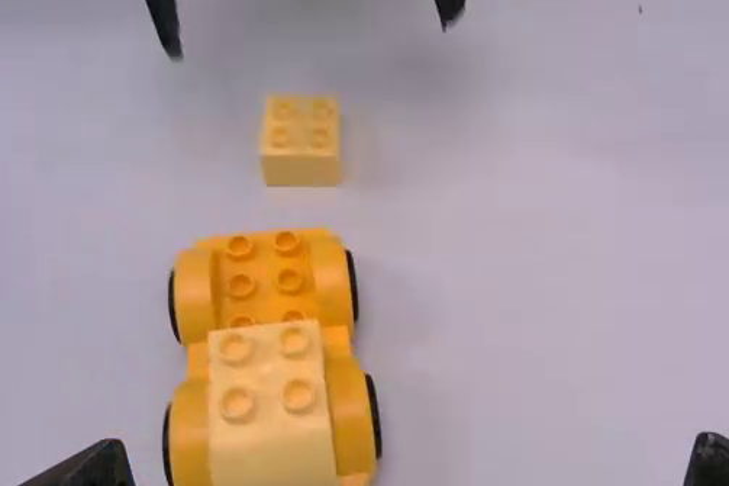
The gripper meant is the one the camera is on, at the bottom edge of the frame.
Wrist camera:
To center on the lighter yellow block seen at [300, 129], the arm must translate left.
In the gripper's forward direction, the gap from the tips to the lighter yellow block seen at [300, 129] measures 6.6 inches.
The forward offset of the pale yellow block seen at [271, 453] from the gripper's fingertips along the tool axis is 1.6 inches.
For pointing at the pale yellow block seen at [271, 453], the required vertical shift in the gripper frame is down.
